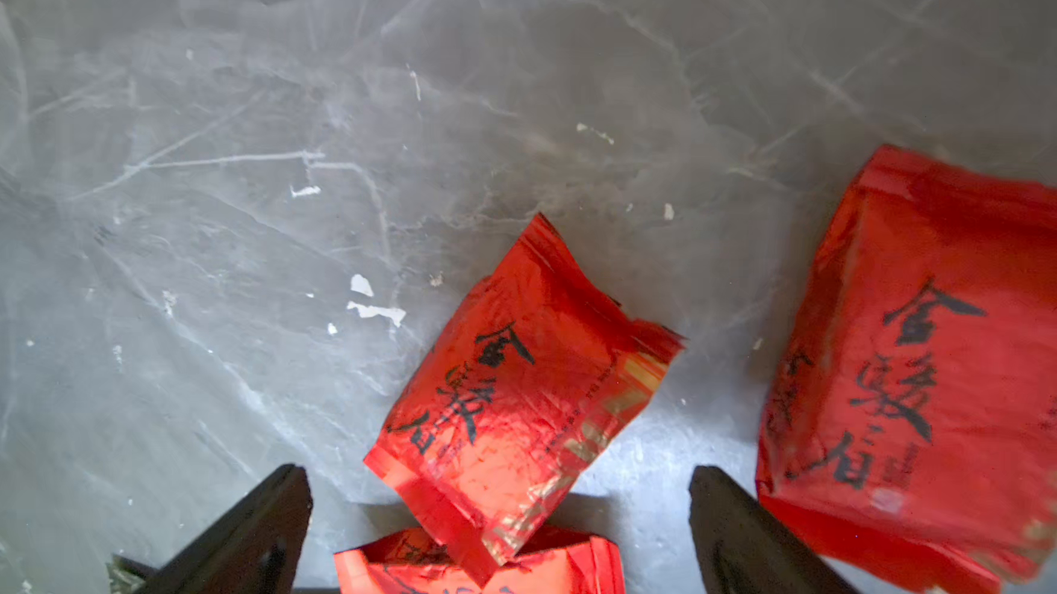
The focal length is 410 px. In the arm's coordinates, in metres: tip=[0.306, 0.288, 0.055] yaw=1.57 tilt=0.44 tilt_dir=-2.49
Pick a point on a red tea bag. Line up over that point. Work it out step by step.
Red tea bag: pixel (400, 576)
Going straight down, the gripper lands at: (514, 437)
Gap right in the picture ~ -0.043 m
Gap up in the picture ~ -0.059 m
Picture right, in the arm's axes = (cos(yaw), sin(yaw)) = (cos(1.57), sin(1.57)) = (0.001, 1.000)
Picture up, in the arm's axes = (-sin(yaw), cos(yaw)) = (-1.000, 0.001)
Move = gap right * picture right + gap up * picture up = -0.043 * (0.001, 1.000) + (-0.059) * (-1.000, 0.001) = (0.059, -0.043) m
Target = tip + move = (0.306, 0.288) + (0.059, -0.043) = (0.365, 0.245) m
Distance to move = sqrt(0.059**2 + (-0.043)**2) = 0.073 m
Lined up to begin with (within 0.02 m)? 0.073 >= 0.02, so no
